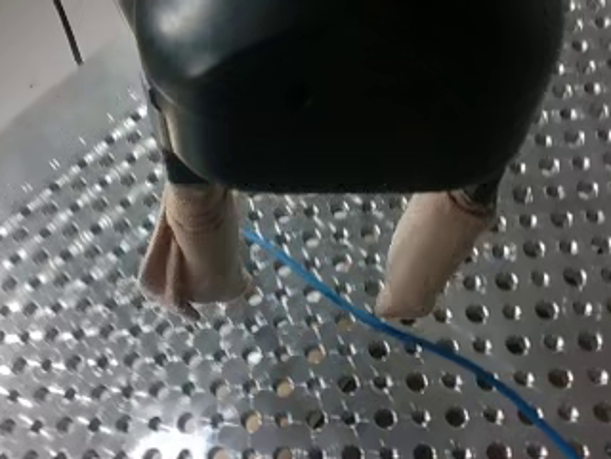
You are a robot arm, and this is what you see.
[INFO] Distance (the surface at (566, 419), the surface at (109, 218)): 23.1 centimeters
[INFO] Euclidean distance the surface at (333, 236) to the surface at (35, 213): 16.3 centimeters
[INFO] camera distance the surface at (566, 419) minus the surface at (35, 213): -8.3 centimeters
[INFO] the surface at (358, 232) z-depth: 27.7 centimeters
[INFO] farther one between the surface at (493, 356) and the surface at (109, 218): the surface at (109, 218)
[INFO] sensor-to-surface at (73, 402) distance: 25.9 centimeters
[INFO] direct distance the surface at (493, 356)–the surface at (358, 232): 8.1 centimeters
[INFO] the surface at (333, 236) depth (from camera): 27.8 centimeters
